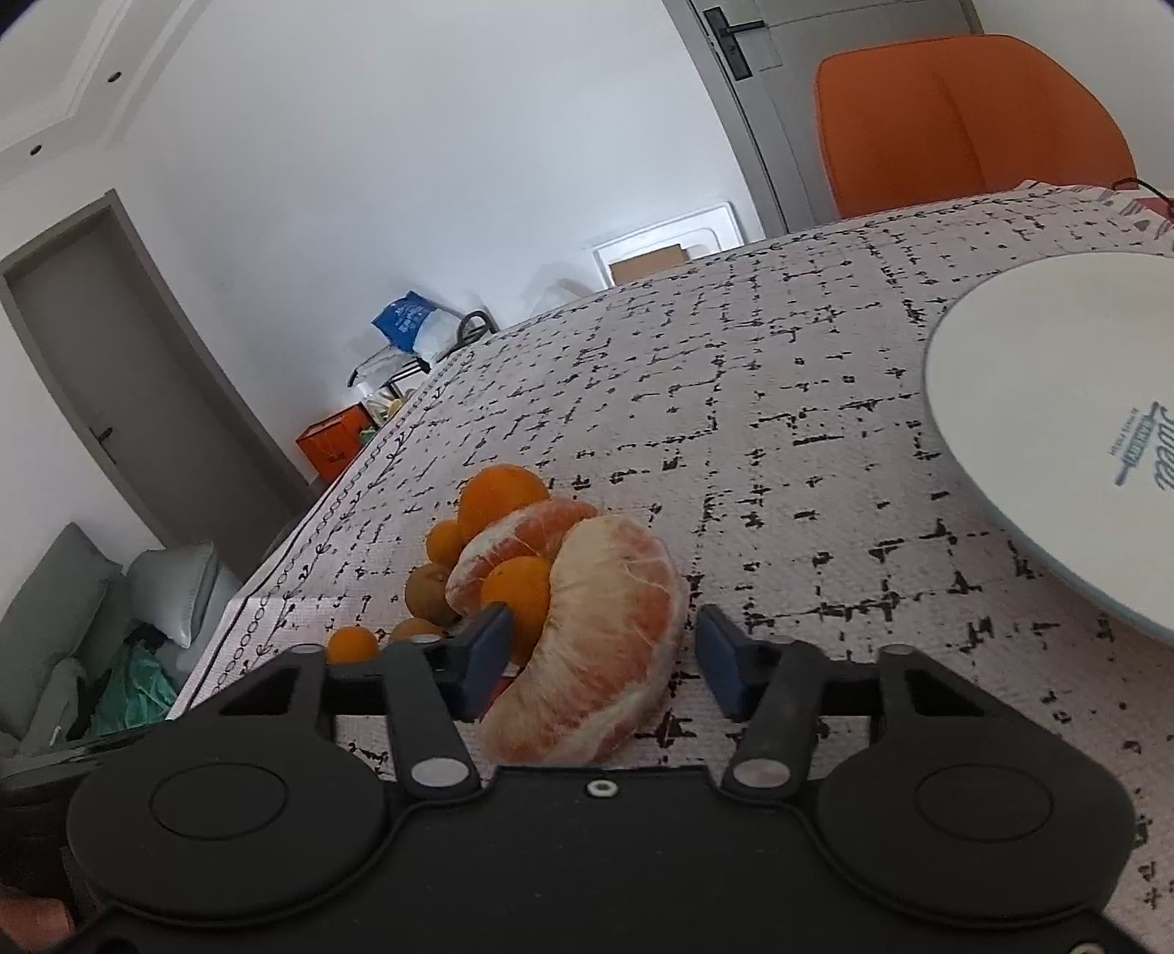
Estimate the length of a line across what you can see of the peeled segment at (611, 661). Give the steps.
True span ≈ 3.9 cm
Edge pixels: (543, 631), (665, 686)
Span in pixels = sqrt((665 - 543)^2 + (686 - 631)^2) = 134 px
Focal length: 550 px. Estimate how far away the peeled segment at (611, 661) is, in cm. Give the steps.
Depth = focal length * true span / span in pixels = 550 * 3.9 / 134 = 16.0 cm
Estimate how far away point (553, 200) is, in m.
1.576
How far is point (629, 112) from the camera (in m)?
1.332
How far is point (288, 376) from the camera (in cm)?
230.1
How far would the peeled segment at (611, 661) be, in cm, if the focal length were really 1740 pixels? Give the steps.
Depth = focal length * true span / span in pixels = 1740 * 3.9 / 134 = 50.6 cm
